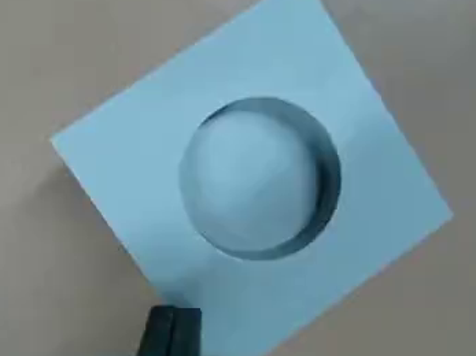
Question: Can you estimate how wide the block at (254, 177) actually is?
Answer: Around 8.9 cm, I'd say.

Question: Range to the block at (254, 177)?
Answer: The depth is 17.3 cm.

